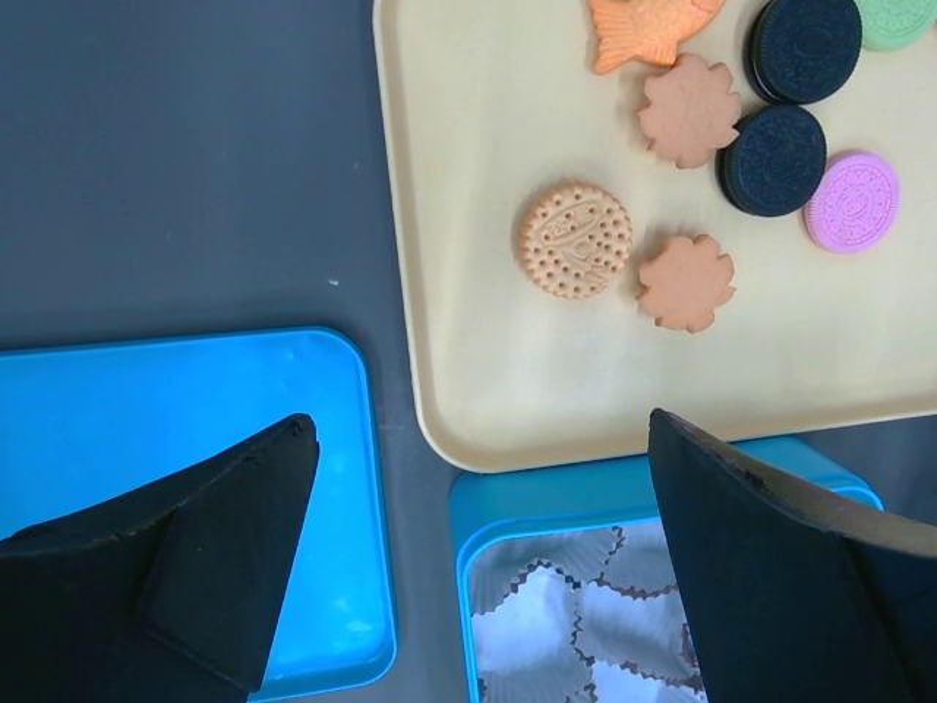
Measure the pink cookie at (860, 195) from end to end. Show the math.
Actual size ≈ 4.5 cm
Edges: (829, 249), (882, 160)
Size in the image = √((882 - 829)² + (249 - 160)²) = 104 px
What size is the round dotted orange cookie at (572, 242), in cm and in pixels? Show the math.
Actual size ≈ 4.8 cm
Edges: (538, 286), (609, 195)
Size in the image = √((609 - 538)² + (286 - 195)²) = 115 px
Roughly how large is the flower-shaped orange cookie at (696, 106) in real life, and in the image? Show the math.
Actual size ≈ 3.9 cm
Edges: (650, 139), (731, 83)
Size in the image = √((731 - 650)² + (139 - 83)²) = 98 px
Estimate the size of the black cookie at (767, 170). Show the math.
Actual size ≈ 4.7 cm
Edges: (741, 210), (807, 111)
Size in the image = √((807 - 741)² + (210 - 111)²) = 119 px
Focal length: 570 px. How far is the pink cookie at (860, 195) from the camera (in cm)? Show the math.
Distance = focal length × actual size / size in the image = 570 × 4.5 / 104 = 24.7 cm
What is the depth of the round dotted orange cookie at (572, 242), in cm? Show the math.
Distance = focal length × actual size / size in the image = 570 × 4.8 / 115 = 23.8 cm
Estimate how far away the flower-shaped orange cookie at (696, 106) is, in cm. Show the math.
Distance = focal length × actual size / size in the image = 570 × 3.9 / 98 = 22.7 cm
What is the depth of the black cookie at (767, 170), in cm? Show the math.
Distance = focal length × actual size / size in the image = 570 × 4.7 / 119 = 22.5 cm
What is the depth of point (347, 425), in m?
0.26
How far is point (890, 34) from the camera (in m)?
0.24
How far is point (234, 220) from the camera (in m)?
0.23
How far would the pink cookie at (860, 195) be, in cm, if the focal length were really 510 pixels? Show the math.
Distance = focal length × actual size / size in the image = 510 × 4.5 / 104 = 22.1 cm
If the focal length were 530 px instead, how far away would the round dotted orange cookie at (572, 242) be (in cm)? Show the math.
Distance = focal length × actual size / size in the image = 530 × 4.8 / 115 = 22.1 cm
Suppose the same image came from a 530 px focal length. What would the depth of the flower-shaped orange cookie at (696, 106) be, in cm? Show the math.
Distance = focal length × actual size / size in the image = 530 × 3.9 / 98 = 21.1 cm
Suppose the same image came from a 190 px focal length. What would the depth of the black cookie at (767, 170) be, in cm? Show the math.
Distance = focal length × actual size / size in the image = 190 × 4.7 / 119 = 7.5 cm
